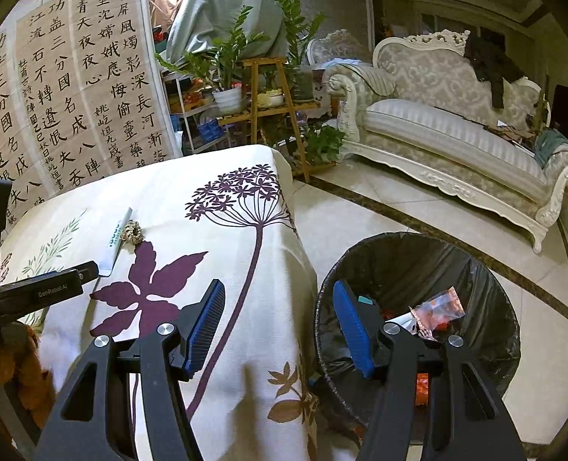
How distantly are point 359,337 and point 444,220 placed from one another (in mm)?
1332

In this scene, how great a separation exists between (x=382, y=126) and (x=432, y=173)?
0.416 m

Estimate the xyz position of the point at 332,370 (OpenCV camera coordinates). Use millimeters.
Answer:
(45, 129, 181)

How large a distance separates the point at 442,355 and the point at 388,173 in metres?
1.599

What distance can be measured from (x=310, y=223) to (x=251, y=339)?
103.1 centimetres

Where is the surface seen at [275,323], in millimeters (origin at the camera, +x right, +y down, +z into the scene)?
(-6, 61, 143)

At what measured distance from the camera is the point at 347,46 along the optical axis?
8.293 feet

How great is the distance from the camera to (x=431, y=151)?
3.521ft

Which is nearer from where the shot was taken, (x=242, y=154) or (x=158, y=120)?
(x=242, y=154)

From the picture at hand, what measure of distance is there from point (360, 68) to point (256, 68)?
0.765 metres

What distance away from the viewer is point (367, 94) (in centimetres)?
119.7

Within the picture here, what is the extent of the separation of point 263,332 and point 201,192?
0.645 ft

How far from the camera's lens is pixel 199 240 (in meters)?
0.207

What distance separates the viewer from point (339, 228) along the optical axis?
1.110 m

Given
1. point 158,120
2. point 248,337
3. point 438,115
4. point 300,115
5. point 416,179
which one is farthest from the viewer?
point 300,115

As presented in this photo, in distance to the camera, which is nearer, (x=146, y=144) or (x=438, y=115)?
(x=146, y=144)

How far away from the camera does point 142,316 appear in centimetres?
14.9

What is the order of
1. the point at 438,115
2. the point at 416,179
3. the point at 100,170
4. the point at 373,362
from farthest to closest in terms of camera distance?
the point at 416,179 → the point at 438,115 → the point at 100,170 → the point at 373,362

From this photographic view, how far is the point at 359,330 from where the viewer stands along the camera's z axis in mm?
79

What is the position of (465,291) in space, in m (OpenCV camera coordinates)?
(0.257, 0.087, 0.243)

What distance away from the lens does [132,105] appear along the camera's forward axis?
726mm

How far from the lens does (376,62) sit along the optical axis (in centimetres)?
153.7

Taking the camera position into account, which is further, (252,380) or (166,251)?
(166,251)
